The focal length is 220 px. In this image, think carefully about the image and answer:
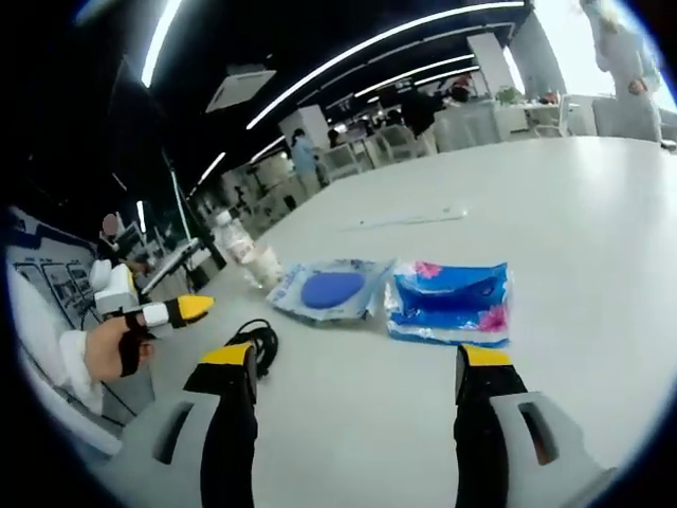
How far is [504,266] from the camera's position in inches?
6.72

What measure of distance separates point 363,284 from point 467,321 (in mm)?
155

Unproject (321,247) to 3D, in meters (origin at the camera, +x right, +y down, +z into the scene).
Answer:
(-0.070, 0.001, 0.507)

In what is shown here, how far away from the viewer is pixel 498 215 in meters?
0.32

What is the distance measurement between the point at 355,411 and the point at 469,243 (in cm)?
26.3

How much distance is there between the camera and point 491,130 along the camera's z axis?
3.505ft

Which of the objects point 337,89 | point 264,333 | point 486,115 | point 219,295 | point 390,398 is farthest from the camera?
point 337,89

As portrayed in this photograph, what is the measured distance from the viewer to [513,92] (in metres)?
2.03

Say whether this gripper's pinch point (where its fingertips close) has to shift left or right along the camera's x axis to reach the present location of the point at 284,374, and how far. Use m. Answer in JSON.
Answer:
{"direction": "left", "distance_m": 0.093}

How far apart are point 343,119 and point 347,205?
10.644 ft

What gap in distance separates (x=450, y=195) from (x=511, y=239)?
227mm

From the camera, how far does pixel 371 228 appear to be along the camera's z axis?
0.48m

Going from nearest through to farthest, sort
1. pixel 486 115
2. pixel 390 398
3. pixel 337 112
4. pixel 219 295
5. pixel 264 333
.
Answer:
pixel 390 398 → pixel 264 333 → pixel 219 295 → pixel 486 115 → pixel 337 112

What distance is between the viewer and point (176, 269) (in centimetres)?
55.1

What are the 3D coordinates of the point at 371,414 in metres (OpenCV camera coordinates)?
(0.017, 0.145, 0.154)

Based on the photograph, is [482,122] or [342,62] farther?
[342,62]

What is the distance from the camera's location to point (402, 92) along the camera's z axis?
8.912 ft

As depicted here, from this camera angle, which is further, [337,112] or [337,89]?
[337,89]

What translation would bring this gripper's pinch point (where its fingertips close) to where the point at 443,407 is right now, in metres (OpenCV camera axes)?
(0.062, 0.074, 0.006)

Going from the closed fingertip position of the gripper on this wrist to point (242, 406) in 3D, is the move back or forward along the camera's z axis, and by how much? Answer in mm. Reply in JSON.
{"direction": "back", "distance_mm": 66}

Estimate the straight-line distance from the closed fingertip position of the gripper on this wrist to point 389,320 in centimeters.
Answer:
10.7

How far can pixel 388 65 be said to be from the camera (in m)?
4.25

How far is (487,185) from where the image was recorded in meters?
0.42

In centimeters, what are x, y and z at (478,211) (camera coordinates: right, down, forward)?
(22.9, -6.5, 35.7)

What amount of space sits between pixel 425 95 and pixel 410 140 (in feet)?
2.01

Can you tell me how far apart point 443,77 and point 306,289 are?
6.02 metres

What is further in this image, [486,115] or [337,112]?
[337,112]
